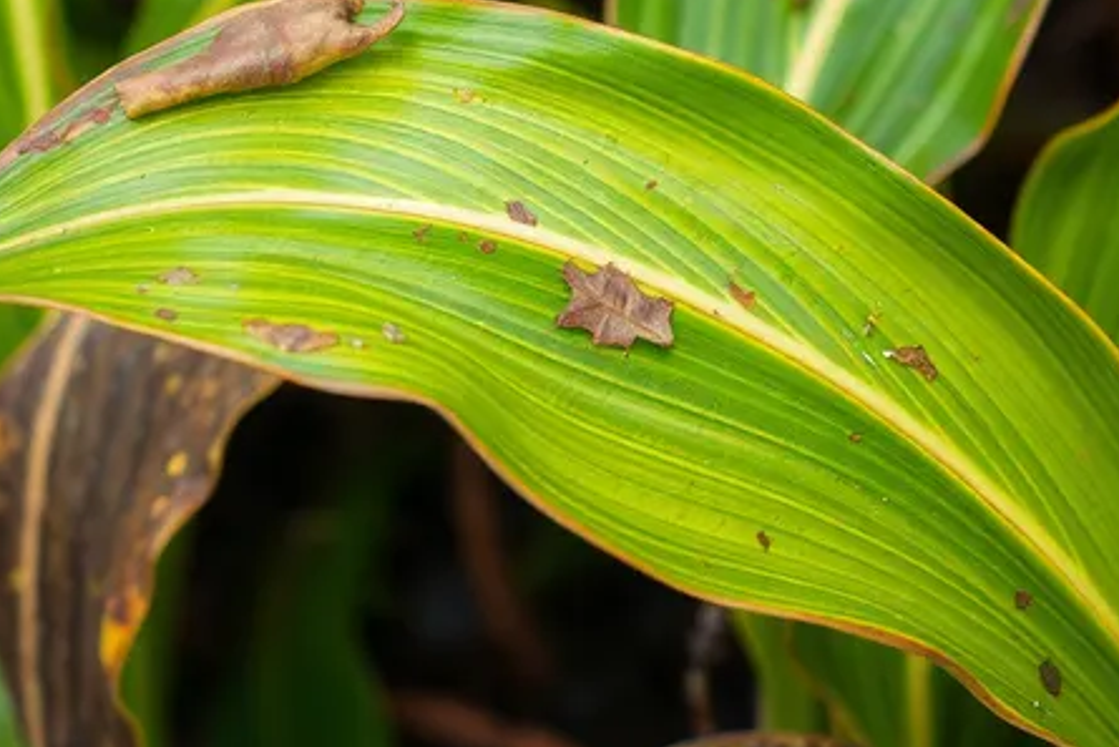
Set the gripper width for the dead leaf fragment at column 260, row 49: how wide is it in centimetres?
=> 1.1 centimetres.
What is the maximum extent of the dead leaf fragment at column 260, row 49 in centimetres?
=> 3.9 centimetres.
